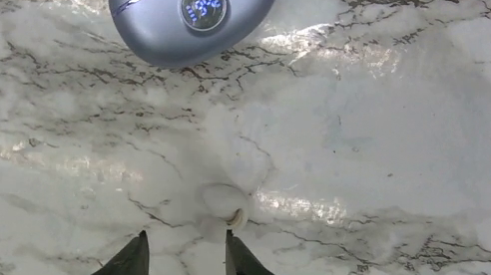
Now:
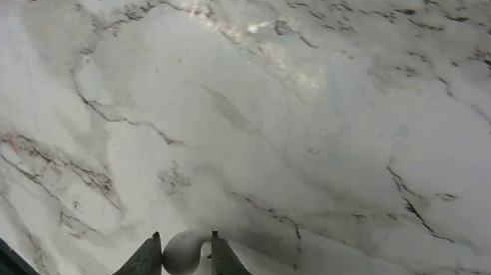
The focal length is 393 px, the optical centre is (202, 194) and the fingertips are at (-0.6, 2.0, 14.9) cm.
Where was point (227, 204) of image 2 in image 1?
[47, 268]
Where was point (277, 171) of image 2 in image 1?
[69, 229]
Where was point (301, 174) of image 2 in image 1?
[85, 225]
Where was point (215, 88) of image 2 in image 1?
[5, 192]
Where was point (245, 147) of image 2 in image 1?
[42, 223]
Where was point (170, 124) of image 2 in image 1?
out of view
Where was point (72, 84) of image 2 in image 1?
out of view
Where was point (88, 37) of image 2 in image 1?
out of view
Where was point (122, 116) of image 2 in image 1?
out of view
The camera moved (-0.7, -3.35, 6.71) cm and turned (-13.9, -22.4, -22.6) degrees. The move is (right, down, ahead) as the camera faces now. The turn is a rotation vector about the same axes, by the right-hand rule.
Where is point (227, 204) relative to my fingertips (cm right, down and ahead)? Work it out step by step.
Same point in image 1: (47, 268)
Lens distortion: small
Without the rotation = (47, 268) rotated by (13.9, 22.4, 22.6) degrees = (208, 140)
Shift in y = 140 - 204 = -64 px
Pixels from centre = 140 - 194 = -54 px
Depth = (focal length * move down - pixels from centre * move ahead) / shift = (393 * (-3.35) - (-54) * 6.71) / (-64) = (-1316.55 - (-362.34)) / (-64) = -954.21 / (-64) = 14.9 cm
Right of the camera = (x - centre x) * depth / focal length = (227 - 202) * 14.9 / 393 = 0.9 cm
Down from the camera = (y - centre y) * depth / focal length = (204 - 194) * 14.9 / 393 = 0.4 cm
From the fingertips = (right, down, depth) - fingertips = (0.9, 0.4, 14.9) - (-0.6, 2.0, 14.9) = (1.5, -1.6, 0.0) cm
If I closed now, would that point be between the fingertips? maybe
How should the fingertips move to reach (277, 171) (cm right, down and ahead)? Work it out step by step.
Same point in image 1: (69, 229)
Lens distortion: small
Without the rotation = (69, 229) rotated by (13.9, 22.4, 22.6) degrees = (239, 112)
Shift in y = 112 - 171 = -59 px
Pixels from centre = 112 - 194 = -82 px
Depth = (focal length * move down - pixels from centre * move ahead) / shift = (393 * (-3.35) - (-82) * 6.71) / (-59) = (-1316.55 - (-550.22)) / (-59) = -766.33 / (-59) = 13.0 cm
Right of the camera = (x - centre x) * depth / focal length = (277 - 202) * 13.0 / 393 = 2.5 cm
Down from the camera = (y - centre y) * depth / focal length = (171 - 194) * 13.0 / 393 = -0.8 cm
From the fingertips = (right, down, depth) - fingertips = (2.5, -0.8, 13.0) - (-0.6, 2.0, 14.9) = (3.1, -2.8, -1.9) cm
If I closed now, would that point be between the fingertips? no
